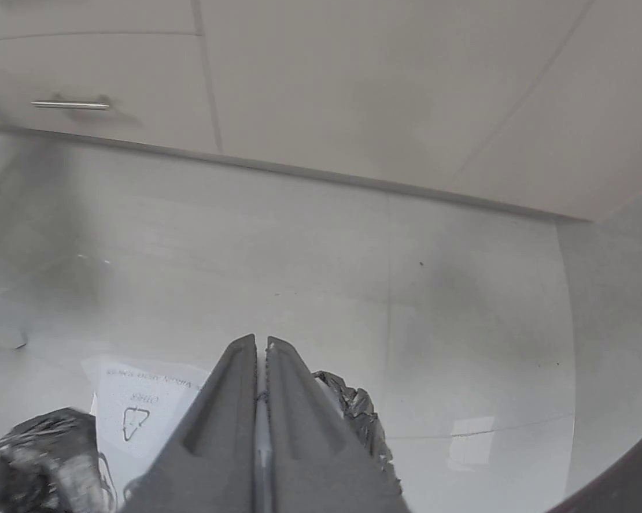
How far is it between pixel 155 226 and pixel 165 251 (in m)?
0.054

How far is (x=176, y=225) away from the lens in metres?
0.512

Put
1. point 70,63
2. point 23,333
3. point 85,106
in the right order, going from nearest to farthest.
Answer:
point 70,63, point 85,106, point 23,333

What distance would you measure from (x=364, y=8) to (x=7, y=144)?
0.873m

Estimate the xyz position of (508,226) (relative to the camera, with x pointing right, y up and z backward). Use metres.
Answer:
(0.435, 0.050, -0.657)

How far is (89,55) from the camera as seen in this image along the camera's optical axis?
9.63 inches

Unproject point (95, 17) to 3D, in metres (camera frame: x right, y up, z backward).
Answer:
(-0.238, 0.252, -0.196)

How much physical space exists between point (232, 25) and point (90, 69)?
0.225m

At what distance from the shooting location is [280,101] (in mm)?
332

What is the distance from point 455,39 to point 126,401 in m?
0.354

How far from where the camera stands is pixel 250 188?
22.11 inches

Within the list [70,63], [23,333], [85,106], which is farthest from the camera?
[23,333]

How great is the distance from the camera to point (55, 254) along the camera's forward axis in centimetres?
44.0

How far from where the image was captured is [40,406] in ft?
1.199

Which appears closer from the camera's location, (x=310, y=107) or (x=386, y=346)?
(x=310, y=107)

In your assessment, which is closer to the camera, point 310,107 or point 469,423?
point 310,107

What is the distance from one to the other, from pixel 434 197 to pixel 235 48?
0.513 m

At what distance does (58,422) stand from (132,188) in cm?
44.6

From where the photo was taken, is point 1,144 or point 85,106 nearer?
point 85,106

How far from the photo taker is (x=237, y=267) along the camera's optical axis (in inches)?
20.26

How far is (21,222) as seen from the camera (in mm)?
433

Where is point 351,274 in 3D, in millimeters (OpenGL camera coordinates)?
(56, -32, -554)

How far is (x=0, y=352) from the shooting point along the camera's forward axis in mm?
363
